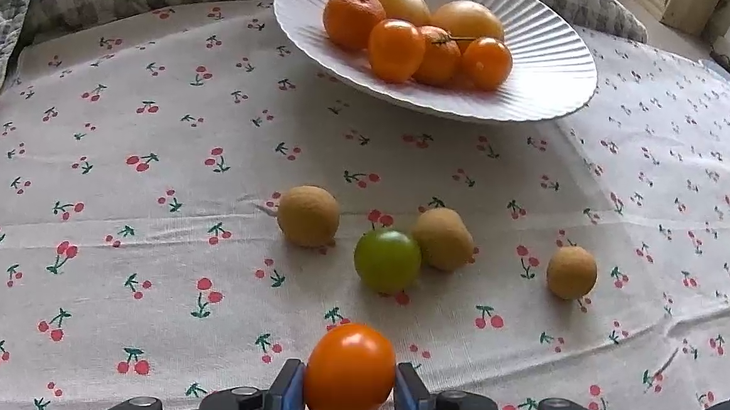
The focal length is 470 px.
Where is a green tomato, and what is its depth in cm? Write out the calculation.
Pixel: (388, 256)
Edges: (354, 261), (420, 261)
Span in pixels = 420 - 354 = 66 px
Physical span ≈ 2.7 cm
Distance from the camera = focal length · physical span / span in pixels = 470 · 2.7 / 66 = 19.2 cm
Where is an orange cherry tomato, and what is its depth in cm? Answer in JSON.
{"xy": [349, 368], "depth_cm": 14.1}
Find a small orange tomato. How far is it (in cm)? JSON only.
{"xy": [395, 43], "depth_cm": 23.0}
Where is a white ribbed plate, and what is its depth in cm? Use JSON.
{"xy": [552, 80], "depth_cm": 25.9}
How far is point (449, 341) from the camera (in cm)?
19.3
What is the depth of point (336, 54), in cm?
24.5
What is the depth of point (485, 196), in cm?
23.9
